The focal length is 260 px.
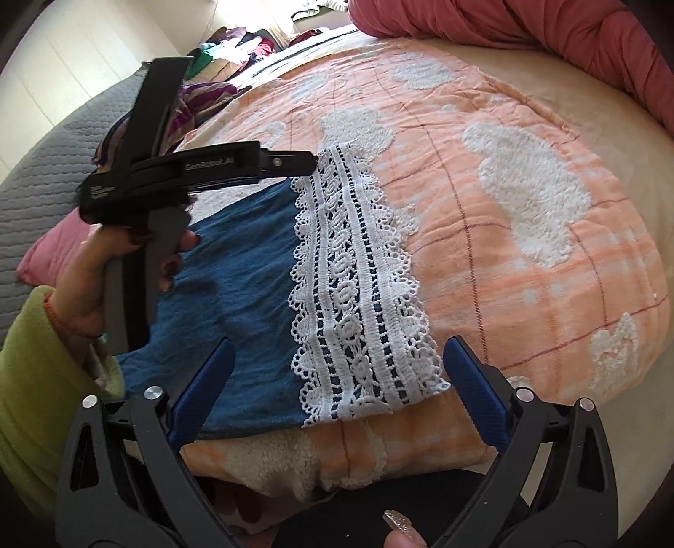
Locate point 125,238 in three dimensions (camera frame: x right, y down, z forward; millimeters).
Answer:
(-118, -17, 109)

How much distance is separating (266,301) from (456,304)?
11.6cm

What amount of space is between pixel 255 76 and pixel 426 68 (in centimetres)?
97.9

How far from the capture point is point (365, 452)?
0.11 m

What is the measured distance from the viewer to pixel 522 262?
113 mm

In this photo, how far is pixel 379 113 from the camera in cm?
27.2

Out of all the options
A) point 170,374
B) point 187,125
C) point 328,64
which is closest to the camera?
point 170,374

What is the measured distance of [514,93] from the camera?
0.19 metres

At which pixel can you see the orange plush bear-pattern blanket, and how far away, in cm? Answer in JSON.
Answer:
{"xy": [527, 261], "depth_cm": 11.3}

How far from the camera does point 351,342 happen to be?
0.12 metres

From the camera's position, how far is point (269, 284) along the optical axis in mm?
173

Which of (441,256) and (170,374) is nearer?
(441,256)

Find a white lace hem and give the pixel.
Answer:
(342,295)

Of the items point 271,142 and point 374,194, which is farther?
point 271,142

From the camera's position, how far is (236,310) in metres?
0.17

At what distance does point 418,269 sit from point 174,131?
900 mm

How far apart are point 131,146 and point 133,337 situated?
12.7 cm

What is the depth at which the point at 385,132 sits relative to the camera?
0.24 metres

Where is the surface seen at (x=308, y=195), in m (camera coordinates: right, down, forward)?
(-0.022, -0.058, 0.200)
